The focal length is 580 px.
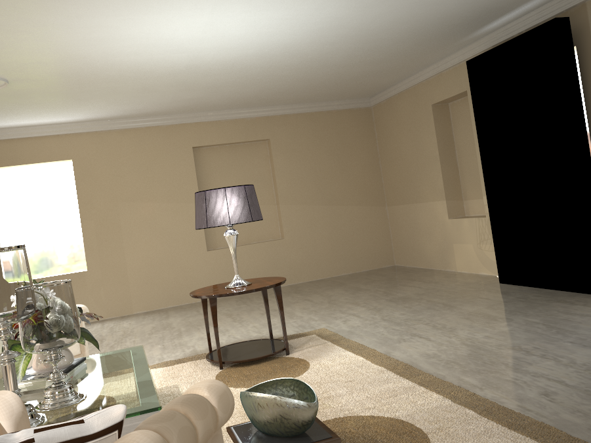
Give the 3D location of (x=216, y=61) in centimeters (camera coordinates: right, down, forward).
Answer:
(-70, -141, 509)

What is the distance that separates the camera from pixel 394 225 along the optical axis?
7.99m

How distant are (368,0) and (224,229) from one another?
13.5 ft

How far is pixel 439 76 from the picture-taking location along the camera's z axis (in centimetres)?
643

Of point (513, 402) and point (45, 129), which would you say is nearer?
point (513, 402)

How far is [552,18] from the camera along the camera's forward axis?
4777mm

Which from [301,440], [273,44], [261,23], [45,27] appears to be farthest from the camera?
[273,44]

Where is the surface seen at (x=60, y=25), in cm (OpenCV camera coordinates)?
(-152, -127, 369)

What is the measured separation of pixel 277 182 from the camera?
7.64 metres

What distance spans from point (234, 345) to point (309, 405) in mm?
2291

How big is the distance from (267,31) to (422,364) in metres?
2.69

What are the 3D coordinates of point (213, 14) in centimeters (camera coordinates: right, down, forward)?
(-56, -141, 390)

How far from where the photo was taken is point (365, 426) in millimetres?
2525

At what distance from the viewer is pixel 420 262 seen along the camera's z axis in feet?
24.5

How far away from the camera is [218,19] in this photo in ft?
13.2

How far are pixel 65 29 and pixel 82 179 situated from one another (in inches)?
133

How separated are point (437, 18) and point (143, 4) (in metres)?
2.45

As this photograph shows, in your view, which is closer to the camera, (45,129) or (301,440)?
(301,440)

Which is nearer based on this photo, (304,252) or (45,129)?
(45,129)

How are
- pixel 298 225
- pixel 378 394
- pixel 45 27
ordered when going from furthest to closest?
pixel 298 225 → pixel 45 27 → pixel 378 394

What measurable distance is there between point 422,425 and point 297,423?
2.15 ft

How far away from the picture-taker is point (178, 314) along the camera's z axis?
6.53 meters

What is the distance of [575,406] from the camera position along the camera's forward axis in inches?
96.6
